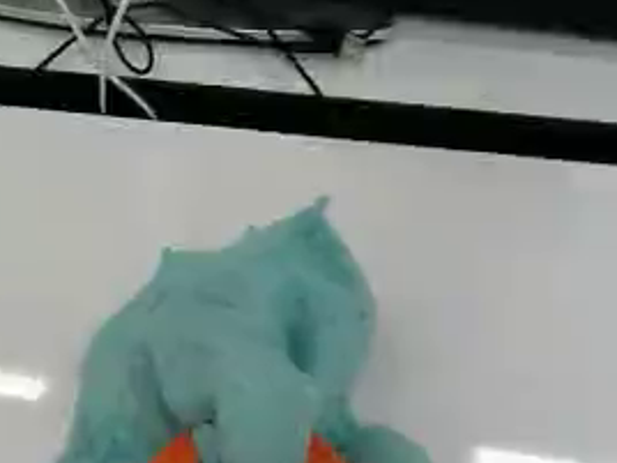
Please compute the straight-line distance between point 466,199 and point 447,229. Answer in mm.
23 millimeters
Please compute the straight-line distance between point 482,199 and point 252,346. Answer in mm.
185 millimeters
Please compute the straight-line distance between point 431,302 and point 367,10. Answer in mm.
196 millimeters
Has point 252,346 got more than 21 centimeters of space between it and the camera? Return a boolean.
False
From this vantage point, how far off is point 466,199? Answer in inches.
11.8 inches
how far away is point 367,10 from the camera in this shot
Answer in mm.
368 millimeters
